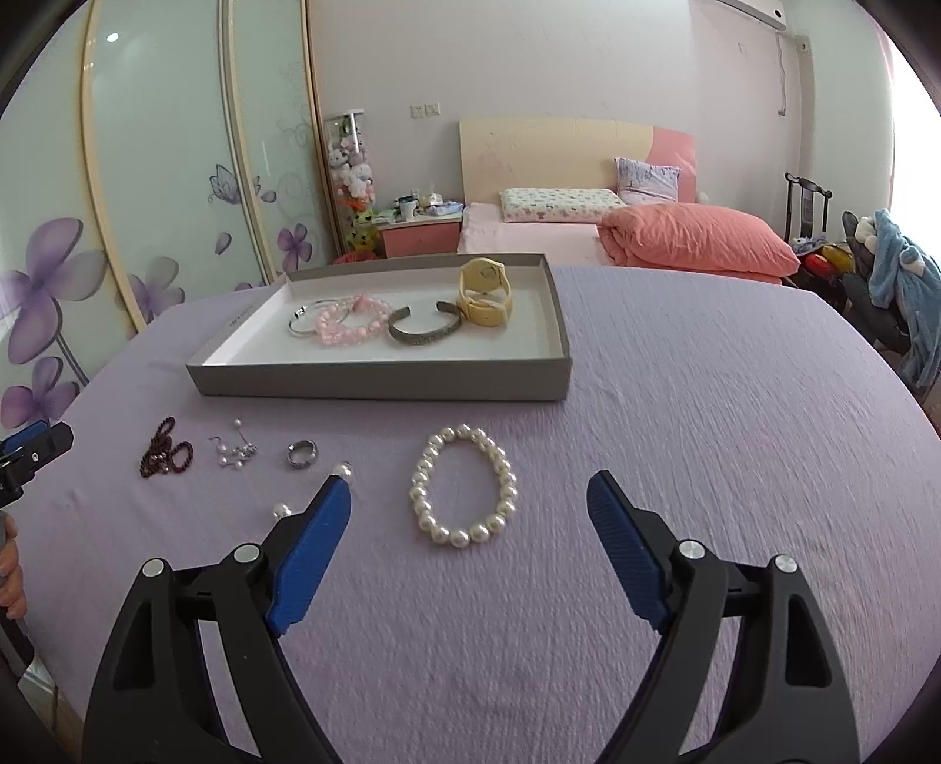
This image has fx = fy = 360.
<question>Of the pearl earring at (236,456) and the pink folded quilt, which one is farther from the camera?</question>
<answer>the pink folded quilt</answer>
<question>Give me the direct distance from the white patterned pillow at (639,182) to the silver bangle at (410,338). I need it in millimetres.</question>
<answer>2064 mm</answer>
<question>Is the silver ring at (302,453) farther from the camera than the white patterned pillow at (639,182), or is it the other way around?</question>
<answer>the white patterned pillow</answer>
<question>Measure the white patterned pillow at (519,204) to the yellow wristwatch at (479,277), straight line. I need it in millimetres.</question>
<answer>1518 mm</answer>
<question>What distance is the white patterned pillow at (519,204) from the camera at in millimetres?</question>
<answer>1640 mm</answer>
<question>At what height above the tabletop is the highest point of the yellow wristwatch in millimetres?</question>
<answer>38 mm</answer>
